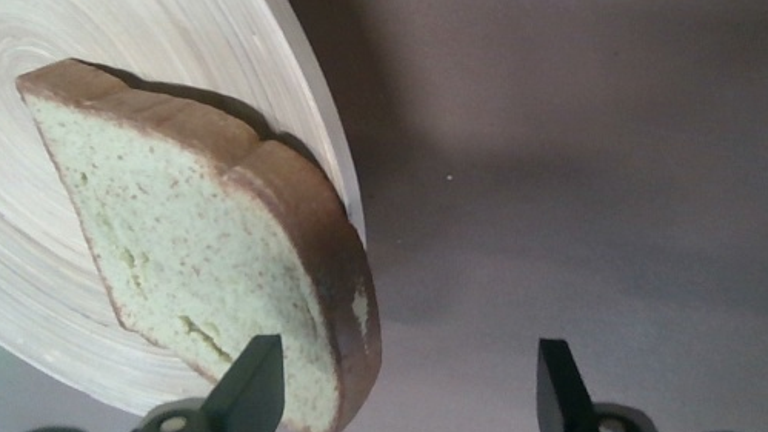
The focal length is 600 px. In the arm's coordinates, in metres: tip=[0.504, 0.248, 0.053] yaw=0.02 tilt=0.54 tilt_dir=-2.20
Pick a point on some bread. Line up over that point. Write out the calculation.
Bread: pixel (222, 237)
Where the gripper would land: (477, 236)
Gap right in the picture ~ -0.056 m
Gap up in the picture ~ 0.028 m
Picture right, in the arm's axes = (cos(yaw), sin(yaw)) = (cos(0.02), sin(0.02)) = (1.000, 0.020)
Picture up, in the arm's axes = (-sin(yaw), cos(yaw)) = (-0.020, 1.000)
Move = gap right * picture right + gap up * picture up = -0.056 * (1.000, 0.020) + 0.028 * (-0.020, 1.000) = (-0.057, 0.027) m
Goal = tip + move = (0.504, 0.248) + (-0.057, 0.027) = (0.447, 0.275) m
Distance to move = sqrt((-0.057)**2 + 0.027**2) = 0.063 m
Already lined up (within 0.02 m)? 0.063 >= 0.02, so no
